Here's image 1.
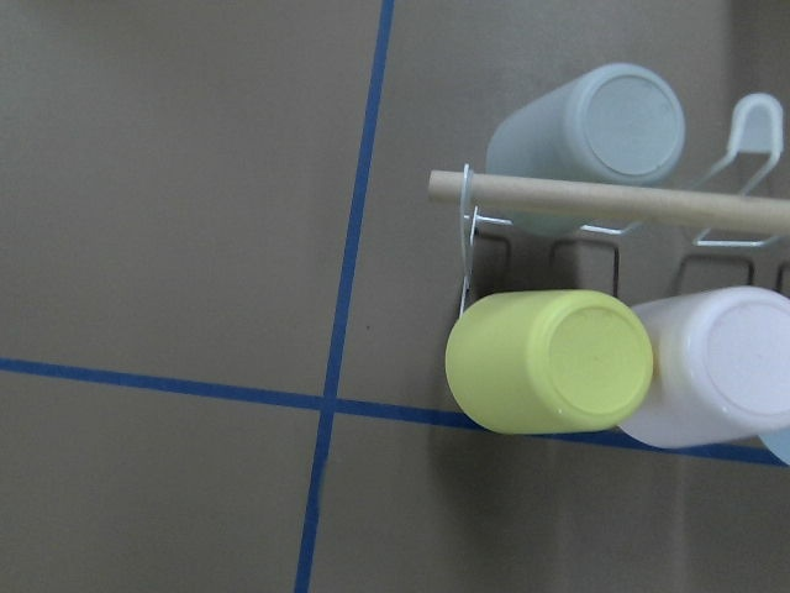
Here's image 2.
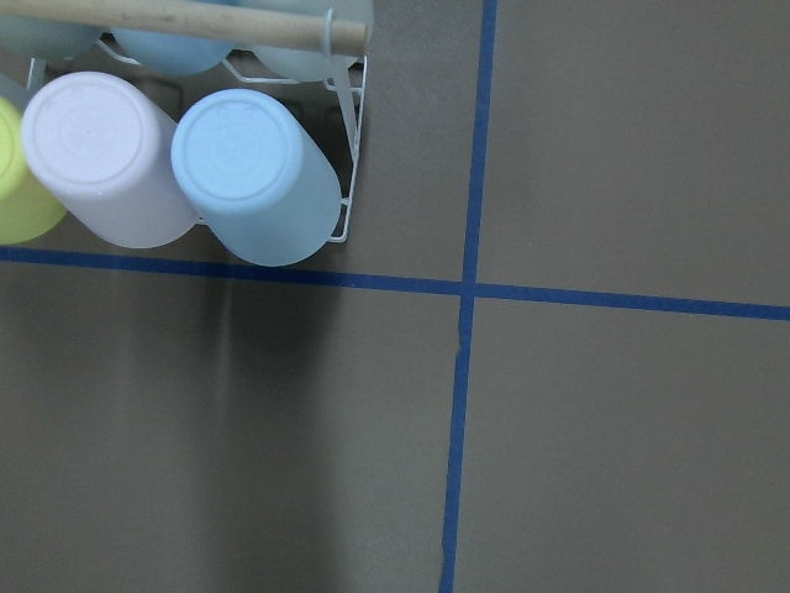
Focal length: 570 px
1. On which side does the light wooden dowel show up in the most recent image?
Left
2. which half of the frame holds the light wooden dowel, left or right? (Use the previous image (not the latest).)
Right
